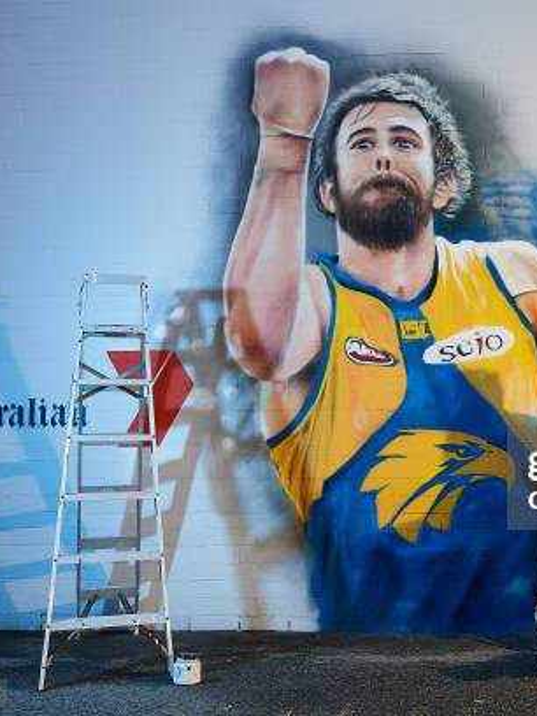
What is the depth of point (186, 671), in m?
5.152
